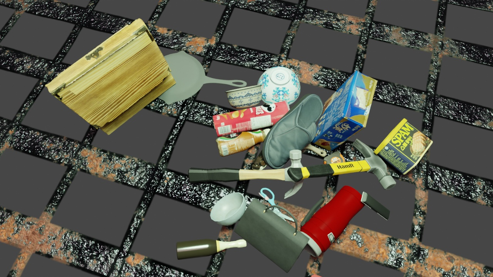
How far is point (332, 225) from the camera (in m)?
0.91
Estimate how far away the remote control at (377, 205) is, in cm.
95.9
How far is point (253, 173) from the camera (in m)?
0.98
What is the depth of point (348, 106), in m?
0.97
